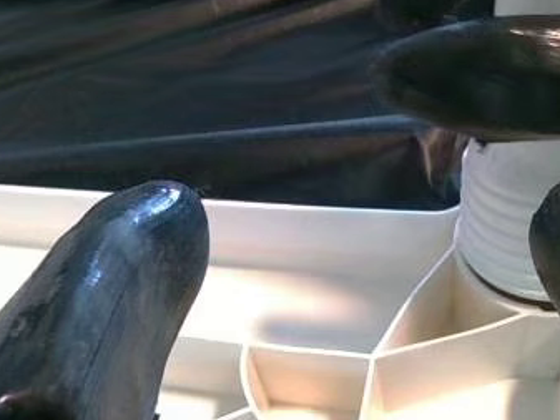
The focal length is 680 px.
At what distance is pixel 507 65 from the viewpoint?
0.14 metres

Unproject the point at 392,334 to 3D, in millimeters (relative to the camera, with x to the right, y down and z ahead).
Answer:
(32, 35, 195)

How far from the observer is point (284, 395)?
206mm

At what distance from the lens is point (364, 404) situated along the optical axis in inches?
7.06

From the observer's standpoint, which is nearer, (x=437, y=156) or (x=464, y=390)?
(x=464, y=390)

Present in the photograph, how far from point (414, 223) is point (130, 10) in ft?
0.91

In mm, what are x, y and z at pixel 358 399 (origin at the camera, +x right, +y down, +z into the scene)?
(23, 54, 198)

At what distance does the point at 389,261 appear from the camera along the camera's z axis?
234 millimetres

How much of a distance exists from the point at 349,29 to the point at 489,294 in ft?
0.65

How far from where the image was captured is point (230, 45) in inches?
14.59

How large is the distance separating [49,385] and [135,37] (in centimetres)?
36.4

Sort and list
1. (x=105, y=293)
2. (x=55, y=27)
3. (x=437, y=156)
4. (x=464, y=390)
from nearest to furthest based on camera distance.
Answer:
1. (x=105, y=293)
2. (x=464, y=390)
3. (x=437, y=156)
4. (x=55, y=27)

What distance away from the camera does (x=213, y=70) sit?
0.36m

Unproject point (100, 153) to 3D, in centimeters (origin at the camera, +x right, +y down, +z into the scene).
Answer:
(-8.4, -2.7, 32.0)

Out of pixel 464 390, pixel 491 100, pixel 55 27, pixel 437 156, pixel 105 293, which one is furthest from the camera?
pixel 55 27

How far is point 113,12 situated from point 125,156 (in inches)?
6.11

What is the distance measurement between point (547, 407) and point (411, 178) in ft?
0.38

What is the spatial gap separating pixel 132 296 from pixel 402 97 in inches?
3.94

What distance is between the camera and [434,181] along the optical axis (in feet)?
0.91

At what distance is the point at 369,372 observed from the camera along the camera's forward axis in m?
0.19

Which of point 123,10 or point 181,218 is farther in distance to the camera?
point 123,10

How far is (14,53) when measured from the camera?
40.8cm

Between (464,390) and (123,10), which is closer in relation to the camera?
(464,390)
